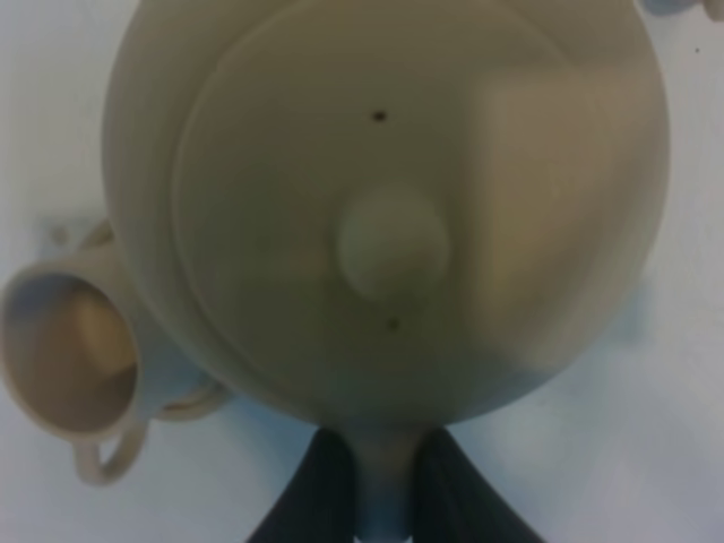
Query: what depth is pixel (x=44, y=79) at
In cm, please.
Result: Somewhere near 24.4 cm.
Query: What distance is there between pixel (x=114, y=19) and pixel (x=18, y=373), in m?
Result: About 0.117 m, straight-line.
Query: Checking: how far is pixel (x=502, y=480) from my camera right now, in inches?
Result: Looks like 9.3 in.
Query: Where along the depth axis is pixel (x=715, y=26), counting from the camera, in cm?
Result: Roughly 18.4 cm.
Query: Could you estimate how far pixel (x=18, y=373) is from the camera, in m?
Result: Approximately 0.196 m.
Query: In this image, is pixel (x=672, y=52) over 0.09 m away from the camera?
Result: Yes
